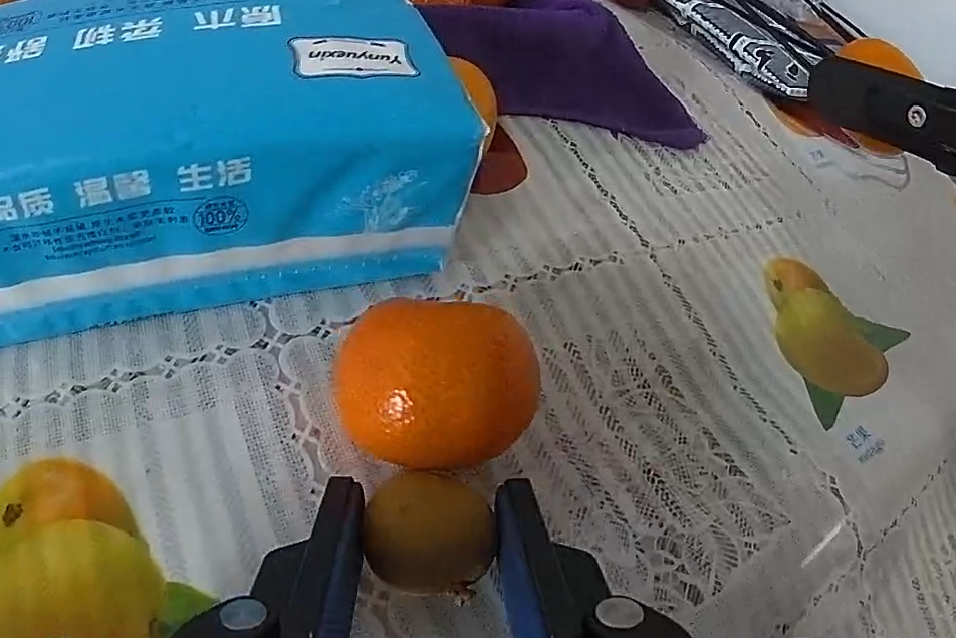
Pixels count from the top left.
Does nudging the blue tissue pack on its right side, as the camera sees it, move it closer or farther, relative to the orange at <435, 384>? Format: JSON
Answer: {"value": "farther"}
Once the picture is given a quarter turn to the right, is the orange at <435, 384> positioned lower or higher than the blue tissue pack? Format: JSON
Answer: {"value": "lower"}
